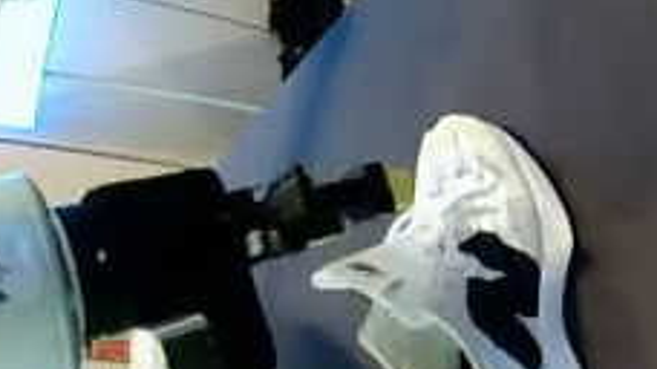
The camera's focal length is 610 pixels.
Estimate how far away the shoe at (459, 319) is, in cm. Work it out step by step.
Physical span ~ 14.0 cm
Opposite edges: (371, 355), (567, 276)
Apparent span = sqrt((567 - 371)**2 + (355 - 276)**2) = 211 px
Depth = focal length * physical span / apparent span = 610 * 14.0 / 211 = 40.5 cm
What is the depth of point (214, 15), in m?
2.710
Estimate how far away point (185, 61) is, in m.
2.604
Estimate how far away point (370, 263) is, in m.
0.378
